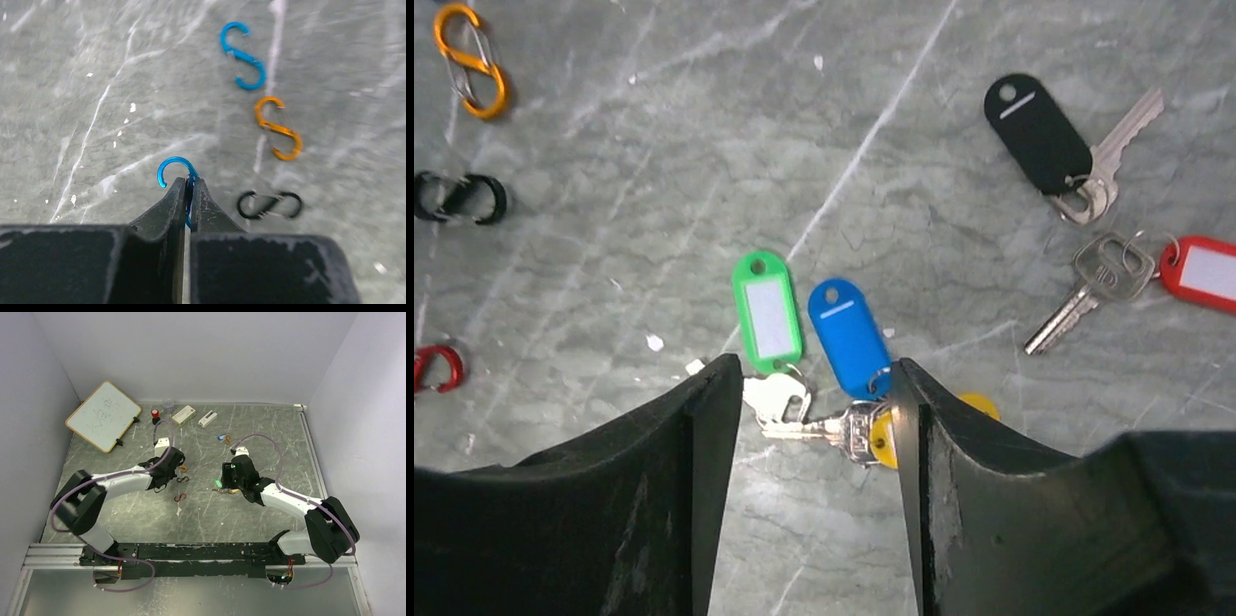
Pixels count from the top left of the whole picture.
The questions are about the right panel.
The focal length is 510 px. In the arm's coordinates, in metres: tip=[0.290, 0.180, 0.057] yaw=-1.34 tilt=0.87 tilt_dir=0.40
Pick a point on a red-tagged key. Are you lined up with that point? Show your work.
Red-tagged key: pixel (1204, 272)
Going straight down, the gripper lands at: (849, 345)
Error right in the picture ≈ 0.123 m
Error up in the picture ≈ 0.028 m
Picture right, in the arm's axes = (cos(yaw), sin(yaw)) = (cos(-1.34), sin(-1.34)) = (0.229, -0.973)
Picture up, in the arm's axes = (-sin(yaw), cos(yaw)) = (0.973, 0.229)
Move = error right × picture right + error up × picture up = 0.123 × (0.229, -0.973) + 0.028 × (0.973, 0.229) = (0.055, -0.113) m
Target = tip + move = (0.290, 0.180) + (0.055, -0.113) = (0.345, 0.067) m
Distance to move = √(0.055² + (-0.113)²) = 0.126 m
Lined up (within 0.02 m)? 0.126 ≥ 0.02, so no
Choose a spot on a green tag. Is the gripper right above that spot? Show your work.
Green tag: pixel (765, 309)
Going straight down, the gripper lands at: (849, 345)
Error right in the picture ≈ -0.034 m
Error up in the picture ≈ 0.014 m
Picture right, in the arm's axes = (cos(yaw), sin(yaw)) = (cos(-1.34), sin(-1.34)) = (0.229, -0.973)
Picture up, in the arm's axes = (-sin(yaw), cos(yaw)) = (0.973, 0.229)
Move = error right × picture right + error up × picture up = -0.034 × (0.229, -0.973) + 0.014 × (0.973, 0.229) = (0.006, 0.036) m
Target = tip + move = (0.290, 0.180) + (0.006, 0.036) = (0.296, 0.216) m
Distance to move = √(0.006² + 0.036²) = 0.036 m
Lined up (within 0.02 m)? 0.036 ≥ 0.02, so no
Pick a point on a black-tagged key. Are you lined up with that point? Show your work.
Black-tagged key: pixel (1038, 116)
Going straight down, the gripper lands at: (849, 345)
Error right in the picture ≈ 0.068 m
Error up in the picture ≈ 0.084 m
Picture right, in the arm's axes = (cos(yaw), sin(yaw)) = (cos(-1.34), sin(-1.34)) = (0.229, -0.973)
Picture up, in the arm's axes = (-sin(yaw), cos(yaw)) = (0.973, 0.229)
Move = error right × picture right + error up × picture up = 0.068 × (0.229, -0.973) + 0.084 × (0.973, 0.229) = (0.097, -0.047) m
Target = tip + move = (0.290, 0.180) + (0.097, -0.047) = (0.387, 0.133) m
Distance to move = √(0.097² + (-0.047)²) = 0.108 m
Lined up (within 0.02 m)? 0.108 ≥ 0.02, so no
